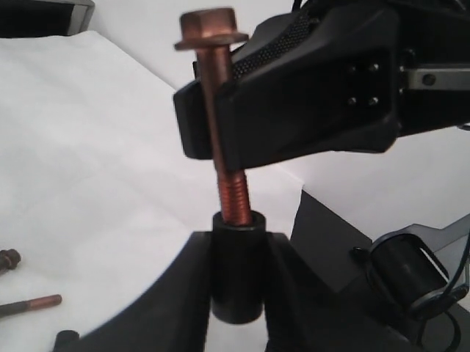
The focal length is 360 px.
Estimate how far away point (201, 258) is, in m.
0.095
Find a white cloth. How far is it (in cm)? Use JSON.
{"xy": [103, 197], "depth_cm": 44.2}
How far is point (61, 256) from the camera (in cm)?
35.6
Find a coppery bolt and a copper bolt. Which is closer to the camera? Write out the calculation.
Coppery bolt: pixel (10, 257), depth ≈ 31.9 cm
Copper bolt: pixel (209, 31), depth ≈ 8.6 cm
Depths: 8.6 < 31.9
Closer to the camera: copper bolt
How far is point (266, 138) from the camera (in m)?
0.111
